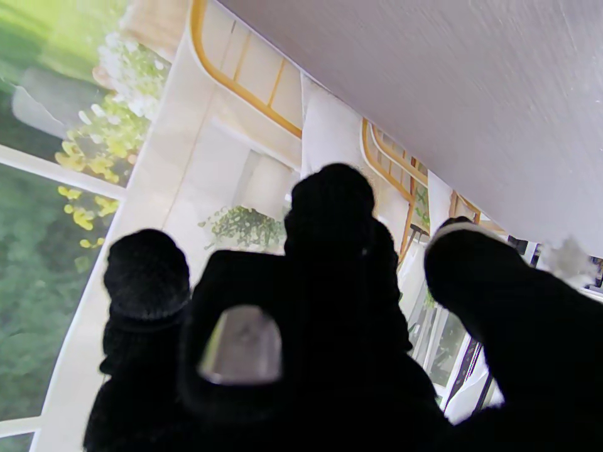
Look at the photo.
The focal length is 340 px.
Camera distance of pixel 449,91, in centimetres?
around 32.5 centimetres
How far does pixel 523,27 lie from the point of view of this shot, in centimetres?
around 22.4 centimetres
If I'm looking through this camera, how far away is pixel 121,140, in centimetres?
around 29.2 centimetres
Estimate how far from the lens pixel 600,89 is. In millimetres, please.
around 256 millimetres
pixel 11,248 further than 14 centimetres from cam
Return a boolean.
true
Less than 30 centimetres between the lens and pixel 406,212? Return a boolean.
false
